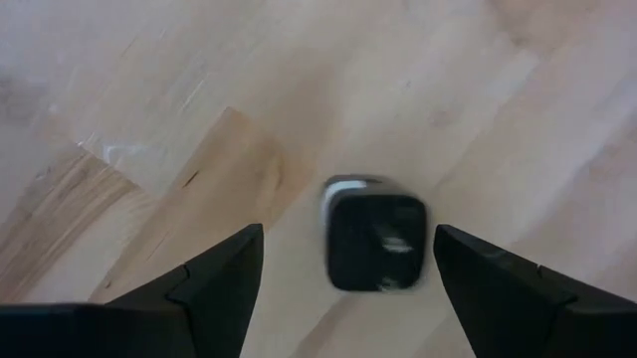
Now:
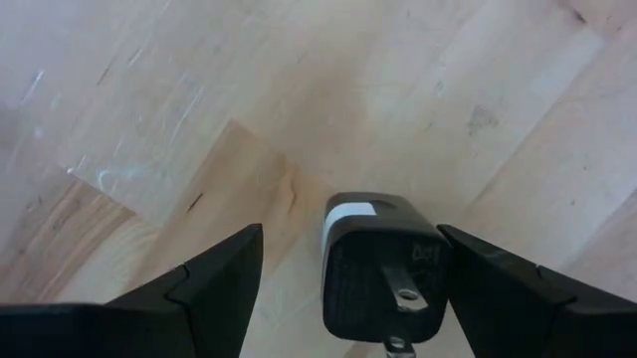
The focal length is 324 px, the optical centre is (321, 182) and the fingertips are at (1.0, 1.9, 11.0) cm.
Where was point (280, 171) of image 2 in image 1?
[271, 151]
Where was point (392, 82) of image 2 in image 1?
[368, 82]
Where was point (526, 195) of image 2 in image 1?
[483, 180]
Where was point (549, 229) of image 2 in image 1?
[503, 209]
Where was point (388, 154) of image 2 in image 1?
[363, 142]
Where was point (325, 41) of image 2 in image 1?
[314, 44]
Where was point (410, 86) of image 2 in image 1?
[383, 86]
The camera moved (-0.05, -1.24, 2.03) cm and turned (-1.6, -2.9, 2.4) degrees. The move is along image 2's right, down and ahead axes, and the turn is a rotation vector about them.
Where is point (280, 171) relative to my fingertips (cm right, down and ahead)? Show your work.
Match in image 1: (271, 151)
Lens distortion: small
Without the rotation = (271, 151) rotated by (1.6, 2.9, -2.4) degrees = (286, 144)
Disparity in y = 144 - 171 = -27 px
Pixels from centre = 144 - 182 = -38 px
Depth = (focal length * move down - pixels from centre * move ahead) / disparity = (324 * (-1.24) - (-38) * 2.03) / (-27) = (-401.76 - (-77.14)) / (-27) = -324.62 / (-27) = 12.0 cm
Right of the camera = (x - centre x) * depth / focal length = (280 - 321) * 12.0 / 324 = -1.5 cm
Down from the camera = (y - centre y) * depth / focal length = (171 - 182) * 12.0 / 324 = -0.4 cm
From the fingertips = (right, down, depth) - fingertips = (-1.5, -0.4, 12.0) - (1.0, 1.9, 11.0) = (-2.5, -2.3, 1.0) cm
Between the fingers? no
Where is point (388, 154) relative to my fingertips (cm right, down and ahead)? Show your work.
Match in image 1: (363, 142)
Lens distortion: small
Without the rotation = (363, 142) rotated by (1.6, 2.9, -2.4) degrees = (378, 130)
Disparity in y = 130 - 154 = -24 px
Pixels from centre = 130 - 182 = -52 px
Depth = (focal length * move down - pixels from centre * move ahead) / disparity = (324 * (-1.24) - (-52) * 2.03) / (-24) = (-401.76 - (-105.56)) / (-24) = -296.2 / (-24) = 12.3 cm
Right of the camera = (x - centre x) * depth / focal length = (388 - 321) * 12.3 / 324 = 2.5 cm
Down from the camera = (y - centre y) * depth / focal length = (154 - 182) * 12.3 / 324 = -1.1 cm
From the fingertips = (right, down, depth) - fingertips = (2.5, -1.1, 12.3) - (1.0, 1.9, 11.0) = (1.5, -3.0, 1.3) cm
Between the fingers? no
